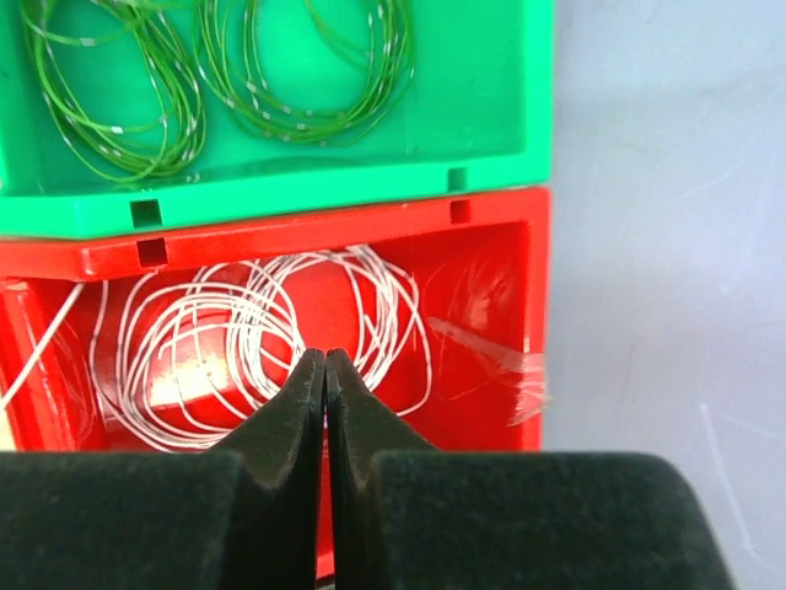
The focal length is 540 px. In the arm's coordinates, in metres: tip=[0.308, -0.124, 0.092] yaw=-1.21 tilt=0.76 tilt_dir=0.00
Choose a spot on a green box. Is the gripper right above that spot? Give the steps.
Green box: pixel (463, 135)
Where the gripper would land: (267, 305)
Error right in the picture ≈ 0.066 m
Error up in the picture ≈ 0.066 m
Picture right, in the arm's axes = (cos(yaw), sin(yaw)) = (cos(-1.21), sin(-1.21)) = (0.353, -0.936)
Picture up, in the arm's axes = (-sin(yaw), cos(yaw)) = (0.936, 0.353)
Move = error right × picture right + error up × picture up = 0.066 × (0.353, -0.936) + 0.066 × (0.936, 0.353) = (0.085, -0.038) m
Target = tip + move = (0.308, -0.124) + (0.085, -0.038) = (0.393, -0.162) m
Distance to move = √(0.085² + (-0.038)²) = 0.093 m
Lined up (within 0.02 m)? 0.093 ≥ 0.02, so no
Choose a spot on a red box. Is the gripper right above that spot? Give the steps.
Red box: pixel (478, 288)
Where the gripper would land: (267, 305)
Error right in the picture ≈ 0.070 m
Error up in the picture ≈ 0.011 m
Picture right, in the arm's axes = (cos(yaw), sin(yaw)) = (cos(-1.21), sin(-1.21)) = (0.353, -0.936)
Picture up, in the arm's axes = (-sin(yaw), cos(yaw)) = (0.936, 0.353)
Move = error right × picture right + error up × picture up = 0.070 × (0.353, -0.936) + 0.011 × (0.936, 0.353) = (0.035, -0.062) m
Target = tip + move = (0.308, -0.124) + (0.035, -0.062) = (0.343, -0.186) m
Distance to move = √(0.035² + (-0.062)²) = 0.071 m
Lined up (within 0.02 m)? 0.071 ≥ 0.02, so no
